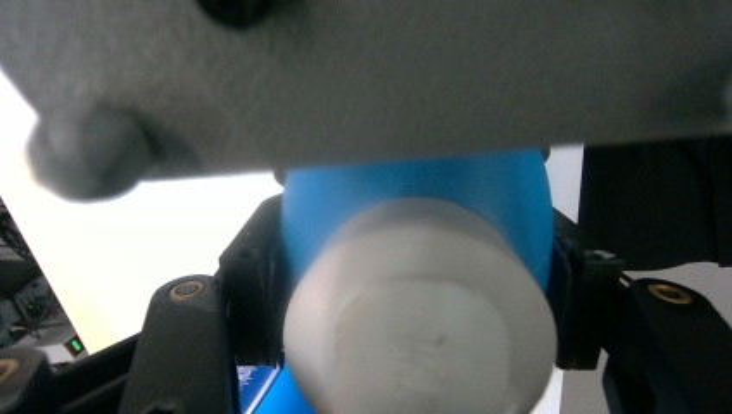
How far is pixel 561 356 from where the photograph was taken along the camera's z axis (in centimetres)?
8.0

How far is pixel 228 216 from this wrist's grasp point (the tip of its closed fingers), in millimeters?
279

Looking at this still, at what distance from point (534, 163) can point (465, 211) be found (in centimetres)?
2.2

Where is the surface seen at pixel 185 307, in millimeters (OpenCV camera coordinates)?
(-33, 18, 67)

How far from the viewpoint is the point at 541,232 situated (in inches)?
3.13

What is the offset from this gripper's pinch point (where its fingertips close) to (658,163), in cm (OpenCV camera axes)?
(26.8, -5.0, 24.0)

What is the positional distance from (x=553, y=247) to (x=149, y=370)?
8.0 cm

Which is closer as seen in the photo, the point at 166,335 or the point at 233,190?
the point at 166,335

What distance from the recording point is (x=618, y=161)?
1.211 feet

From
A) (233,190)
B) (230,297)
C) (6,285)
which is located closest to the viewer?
(230,297)

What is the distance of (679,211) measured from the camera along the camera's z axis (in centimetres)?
35.8

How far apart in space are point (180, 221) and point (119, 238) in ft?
0.265

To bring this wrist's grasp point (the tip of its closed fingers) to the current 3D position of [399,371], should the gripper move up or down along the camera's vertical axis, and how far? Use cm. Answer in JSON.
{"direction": "down", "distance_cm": 1.6}

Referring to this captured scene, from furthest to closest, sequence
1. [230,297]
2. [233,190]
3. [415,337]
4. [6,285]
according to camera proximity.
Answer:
1. [6,285]
2. [233,190]
3. [230,297]
4. [415,337]

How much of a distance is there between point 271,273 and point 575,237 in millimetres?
69

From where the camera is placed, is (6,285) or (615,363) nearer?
(615,363)

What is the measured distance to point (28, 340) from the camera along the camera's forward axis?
130.4 centimetres

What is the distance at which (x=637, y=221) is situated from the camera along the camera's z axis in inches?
14.68

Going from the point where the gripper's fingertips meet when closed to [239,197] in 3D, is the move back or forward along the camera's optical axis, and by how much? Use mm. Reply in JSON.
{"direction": "forward", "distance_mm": 231}

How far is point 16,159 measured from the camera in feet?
1.225

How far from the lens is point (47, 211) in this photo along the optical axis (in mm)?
394

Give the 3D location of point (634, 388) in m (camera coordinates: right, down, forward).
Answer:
(0.048, 0.033, 0.067)

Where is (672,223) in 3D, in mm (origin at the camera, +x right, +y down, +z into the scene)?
(300, 16, 364)

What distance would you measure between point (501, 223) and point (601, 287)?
25mm

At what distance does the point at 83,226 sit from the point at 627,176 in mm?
559

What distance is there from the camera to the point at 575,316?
77 millimetres
